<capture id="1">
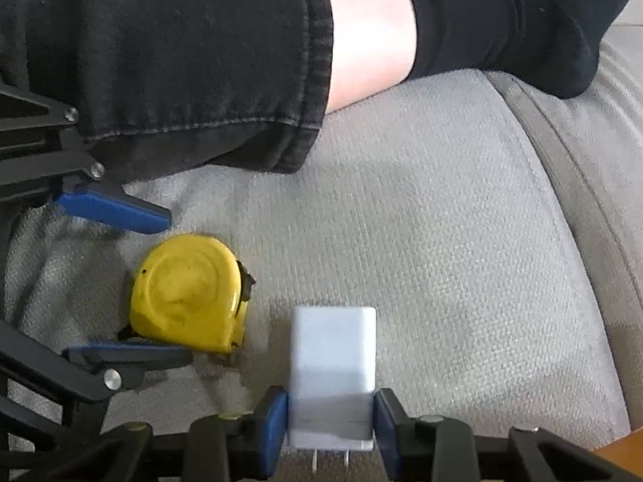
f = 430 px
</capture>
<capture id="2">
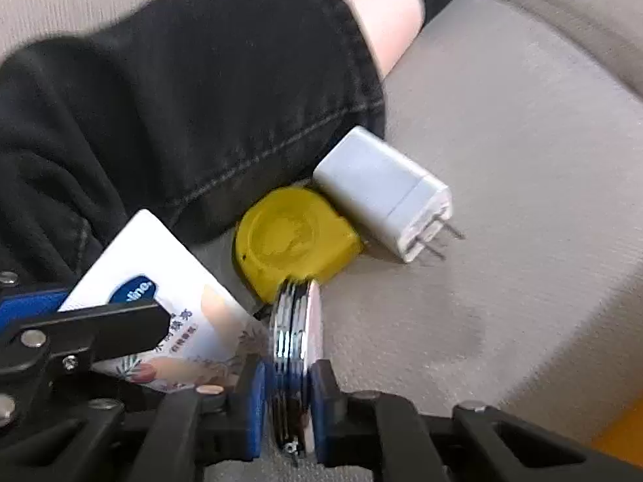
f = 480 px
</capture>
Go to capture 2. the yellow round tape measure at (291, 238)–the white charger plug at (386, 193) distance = 5.5 centimeters
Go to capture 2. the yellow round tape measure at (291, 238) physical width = 6.1 centimeters
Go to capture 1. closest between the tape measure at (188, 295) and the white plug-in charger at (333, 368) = the white plug-in charger
